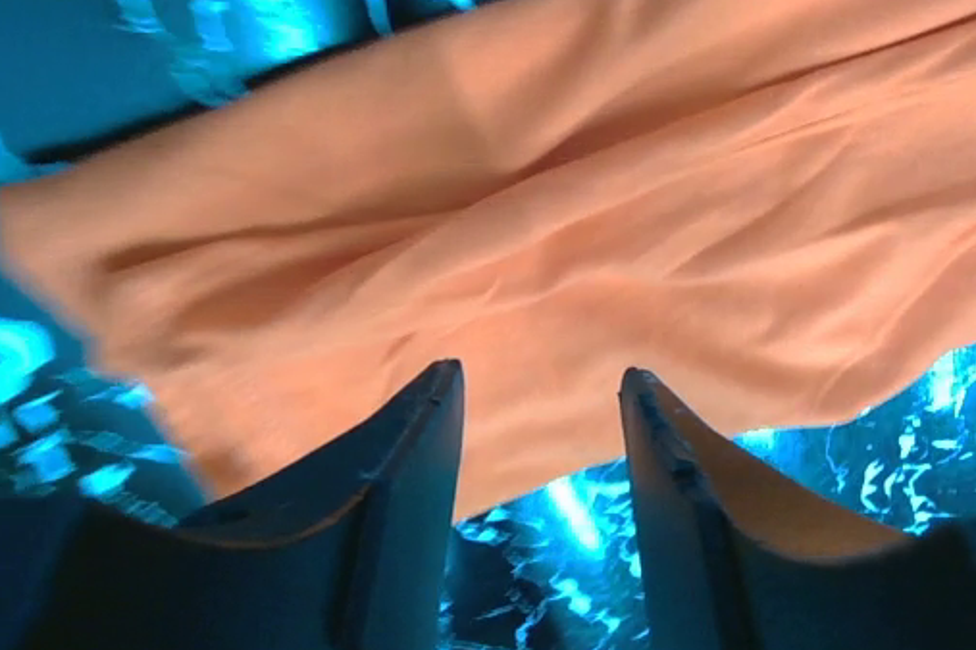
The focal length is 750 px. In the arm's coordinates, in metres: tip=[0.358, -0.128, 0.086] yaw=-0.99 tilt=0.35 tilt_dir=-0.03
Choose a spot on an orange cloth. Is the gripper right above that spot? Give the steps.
Orange cloth: at (772, 168)
Spot straight below the gripper: (494, 226)
Offset right in the image ≈ 0.078 m
Offset up in the image ≈ 0.011 m
Image right, in the arm's axes = (cos(yaw), sin(yaw)) = (cos(-0.99), sin(-0.99)) = (0.549, -0.836)
Image up, in the arm's axes = (-sin(yaw), cos(yaw)) = (0.836, 0.549)
Move = offset right × image right + offset up × image up = 0.078 × (0.549, -0.836) + 0.011 × (0.836, 0.549) = (0.052, -0.059) m
New position = tip + move = (0.358, -0.128) + (0.052, -0.059) = (0.410, -0.187) m
Length of the move = √(0.052² + (-0.059)²) = 0.079 m
Lined up (within 0.02 m)? 0.079 ≥ 0.02, so no
